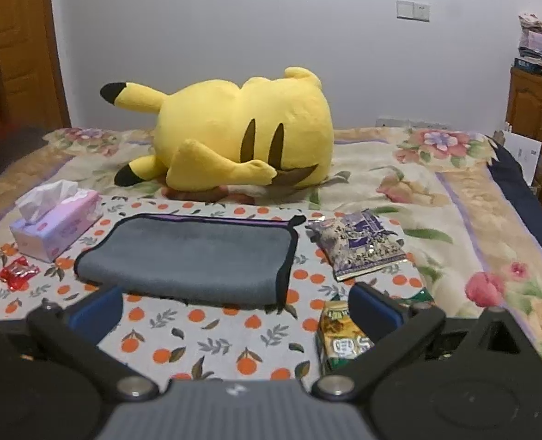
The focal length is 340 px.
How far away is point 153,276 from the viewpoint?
43.2 centimetres

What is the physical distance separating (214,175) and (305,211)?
0.595 feet

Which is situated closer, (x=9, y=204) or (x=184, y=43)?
(x=9, y=204)

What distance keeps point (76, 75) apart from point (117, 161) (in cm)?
134.4

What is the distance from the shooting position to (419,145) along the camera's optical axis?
89.2cm

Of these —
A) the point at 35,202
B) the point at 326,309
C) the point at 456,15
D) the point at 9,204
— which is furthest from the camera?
the point at 456,15

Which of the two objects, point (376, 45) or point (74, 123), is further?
point (74, 123)

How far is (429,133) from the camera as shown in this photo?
935 millimetres

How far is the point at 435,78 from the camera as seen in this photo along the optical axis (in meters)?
1.493

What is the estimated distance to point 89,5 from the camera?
4.804 ft

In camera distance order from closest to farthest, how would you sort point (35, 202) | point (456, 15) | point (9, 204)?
point (35, 202), point (9, 204), point (456, 15)

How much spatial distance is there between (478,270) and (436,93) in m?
1.382

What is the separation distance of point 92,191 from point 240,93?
0.362 m

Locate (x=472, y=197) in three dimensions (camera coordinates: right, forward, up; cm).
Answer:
(45.7, 67.5, 4.5)

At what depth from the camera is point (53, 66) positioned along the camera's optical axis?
158.1 cm

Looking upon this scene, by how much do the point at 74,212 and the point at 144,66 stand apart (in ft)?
4.794

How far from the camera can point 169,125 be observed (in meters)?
0.663

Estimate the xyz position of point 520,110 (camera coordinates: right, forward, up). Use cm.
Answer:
(130.2, 134.9, 53.6)

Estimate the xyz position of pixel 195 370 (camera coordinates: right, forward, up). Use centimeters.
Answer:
(-7.6, 33.1, -16.1)

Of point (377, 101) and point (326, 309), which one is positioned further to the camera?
point (377, 101)

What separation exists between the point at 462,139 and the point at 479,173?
0.177 m

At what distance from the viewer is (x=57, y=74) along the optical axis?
5.337 feet

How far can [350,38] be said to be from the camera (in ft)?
4.812
